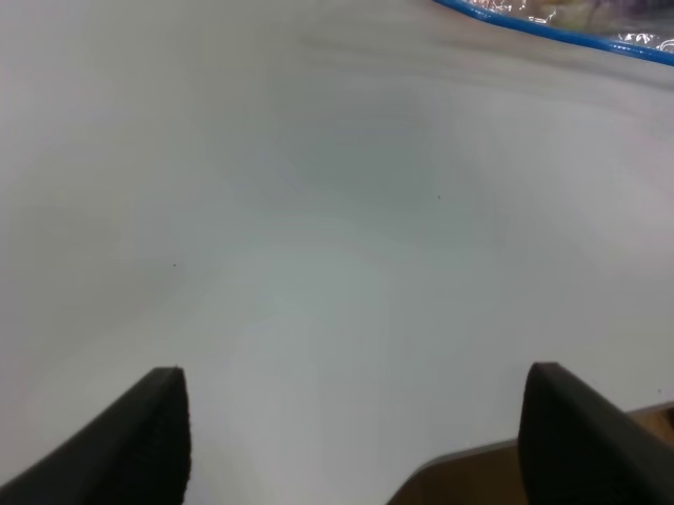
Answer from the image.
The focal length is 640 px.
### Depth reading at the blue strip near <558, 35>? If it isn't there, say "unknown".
51.7 cm

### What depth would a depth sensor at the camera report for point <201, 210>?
45.9 cm

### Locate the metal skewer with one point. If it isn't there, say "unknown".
unknown

